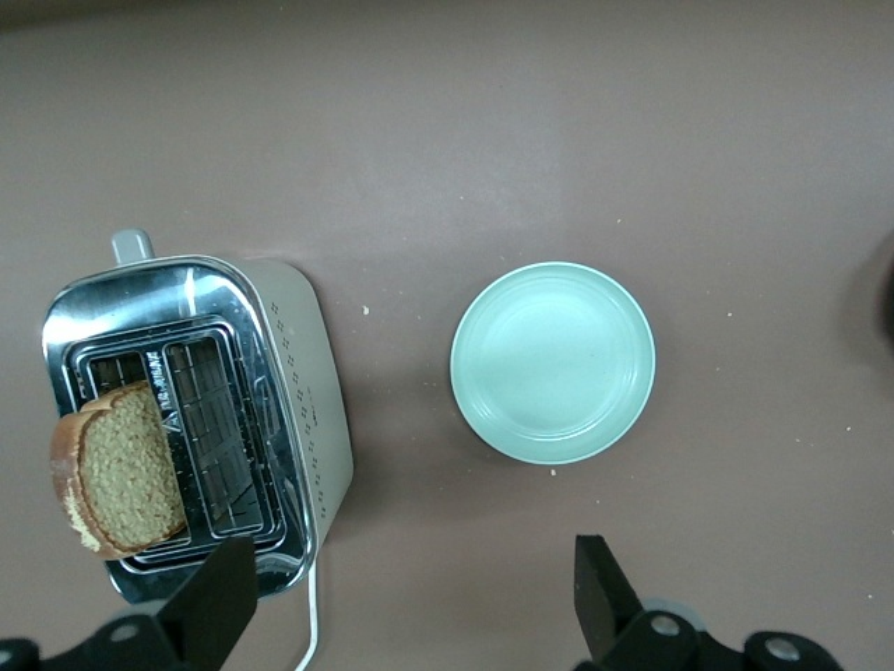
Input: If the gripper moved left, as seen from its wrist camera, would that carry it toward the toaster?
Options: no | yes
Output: yes
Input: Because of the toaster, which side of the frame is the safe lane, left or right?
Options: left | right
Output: right
